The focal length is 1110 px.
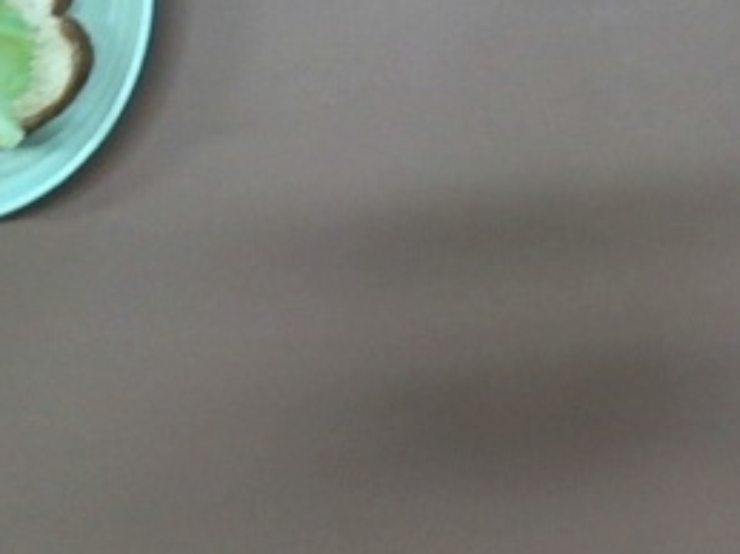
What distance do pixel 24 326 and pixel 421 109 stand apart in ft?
0.635

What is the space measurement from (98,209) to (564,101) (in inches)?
7.79

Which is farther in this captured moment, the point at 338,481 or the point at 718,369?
the point at 338,481

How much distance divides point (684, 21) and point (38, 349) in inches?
11.93

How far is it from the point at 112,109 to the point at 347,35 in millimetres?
95

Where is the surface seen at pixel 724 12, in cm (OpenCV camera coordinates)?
(13.9, -10.5, 41.9)

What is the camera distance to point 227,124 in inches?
18.27

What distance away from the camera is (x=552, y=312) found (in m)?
0.456

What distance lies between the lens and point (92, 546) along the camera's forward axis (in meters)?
0.514

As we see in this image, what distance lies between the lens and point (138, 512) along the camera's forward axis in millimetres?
506

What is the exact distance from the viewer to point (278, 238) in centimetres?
47.0

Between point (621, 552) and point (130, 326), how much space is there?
0.756ft

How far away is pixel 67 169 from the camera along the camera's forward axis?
1.483 ft

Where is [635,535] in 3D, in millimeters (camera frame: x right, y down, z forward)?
(114, 112, 470)

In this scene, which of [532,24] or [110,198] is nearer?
[532,24]

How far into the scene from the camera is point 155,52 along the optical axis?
1.520ft

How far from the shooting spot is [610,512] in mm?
470

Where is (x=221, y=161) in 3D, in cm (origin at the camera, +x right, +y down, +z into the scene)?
(-5.9, -4.8, 46.8)

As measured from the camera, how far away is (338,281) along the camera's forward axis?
1.540 ft

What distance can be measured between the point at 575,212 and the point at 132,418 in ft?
0.686
